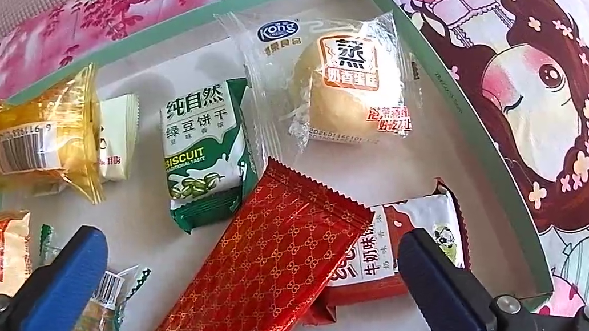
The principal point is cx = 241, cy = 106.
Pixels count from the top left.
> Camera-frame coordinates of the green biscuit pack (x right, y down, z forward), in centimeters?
(-2.1, 1.2, 16.7)
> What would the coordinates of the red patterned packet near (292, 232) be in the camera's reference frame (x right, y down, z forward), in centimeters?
(1.7, 4.1, 13.3)
